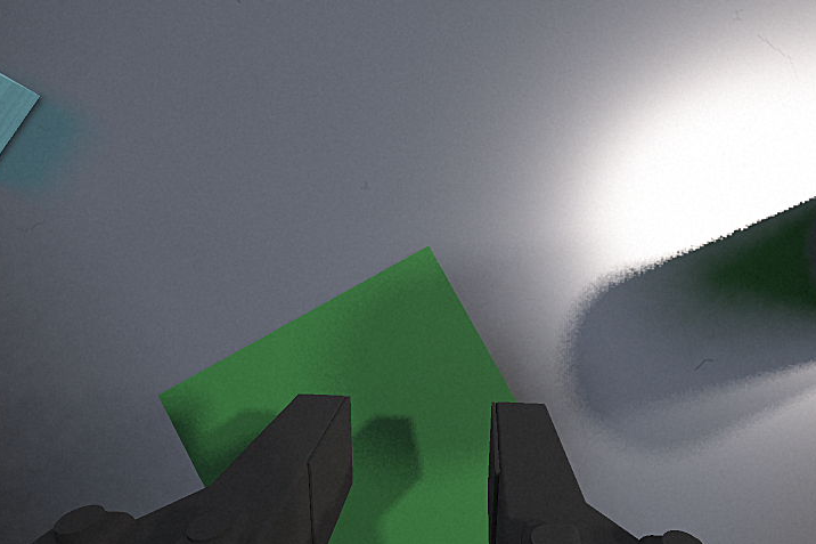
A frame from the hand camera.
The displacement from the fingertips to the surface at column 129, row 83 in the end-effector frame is 98 mm left, 79 mm up and 70 mm forward.
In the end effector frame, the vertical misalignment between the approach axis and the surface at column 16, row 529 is 48 mm down.
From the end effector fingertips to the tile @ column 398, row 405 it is 44 mm.
